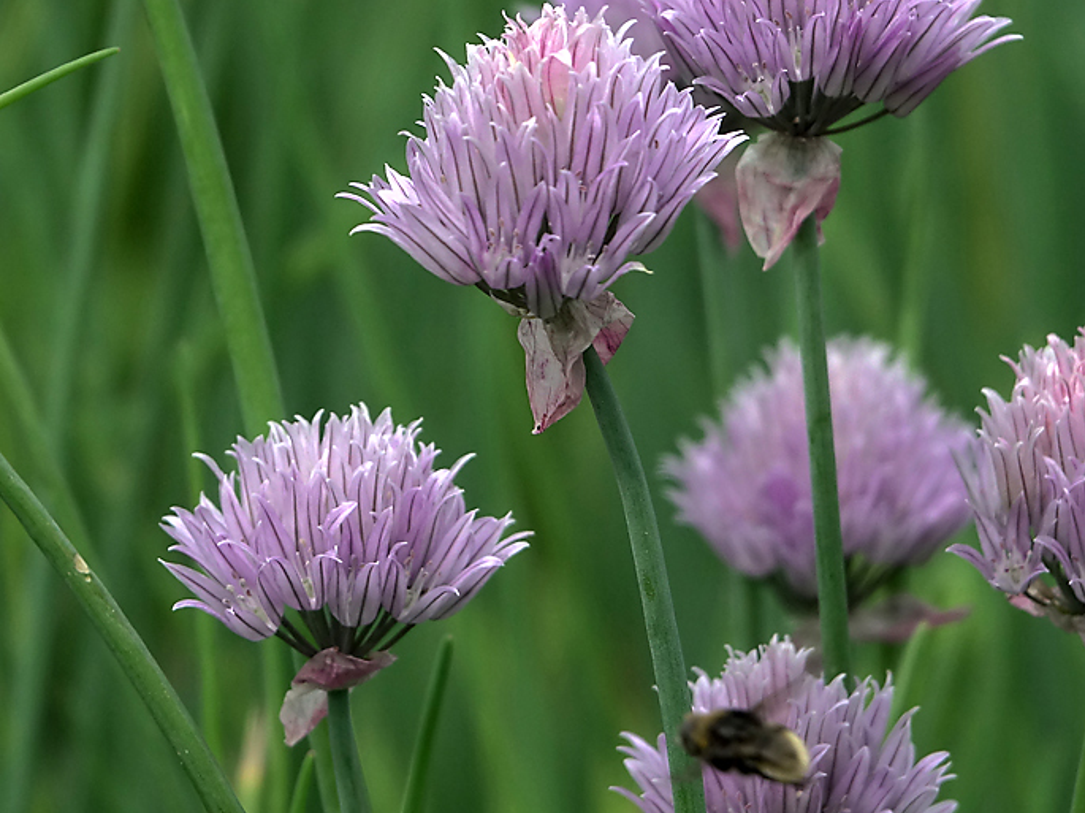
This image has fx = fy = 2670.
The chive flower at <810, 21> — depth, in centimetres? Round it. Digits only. 26
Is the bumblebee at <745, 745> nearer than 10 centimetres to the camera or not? No
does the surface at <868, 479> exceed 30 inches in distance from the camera No
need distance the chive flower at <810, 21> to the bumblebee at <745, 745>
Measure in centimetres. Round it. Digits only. 7
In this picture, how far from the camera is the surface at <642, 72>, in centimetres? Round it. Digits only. 26
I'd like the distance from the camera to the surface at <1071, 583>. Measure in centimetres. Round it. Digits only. 27
